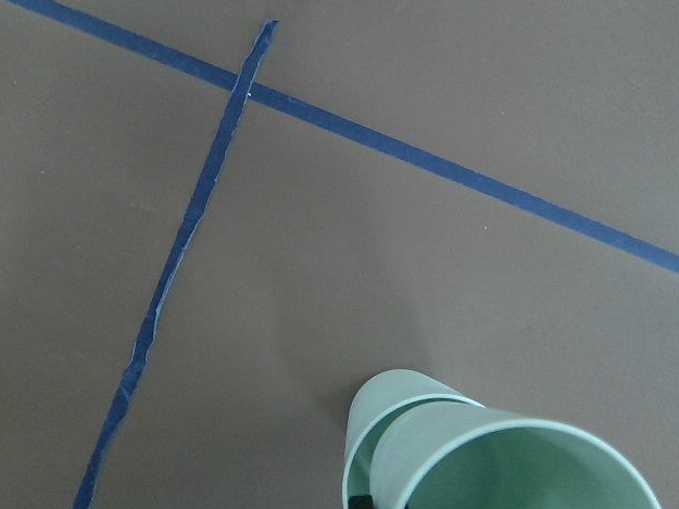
Judging by eye, the point at (616, 155) is 28.6 centimetres from the camera.
The distance between the camera and the point at (457, 40) comes out to 27.9 centimetres.
The point at (466, 332) has a depth from the camera of 28.4 centimetres.
The estimated depth of the point at (195, 206) from the camera is 27.3 centimetres.
In this image, the depth of the point at (674, 298) is roughly 29.1 centimetres.
The z-distance from the camera to the point at (570, 383) is 28.8 centimetres.
The depth of the point at (515, 78) is 28.2 centimetres.
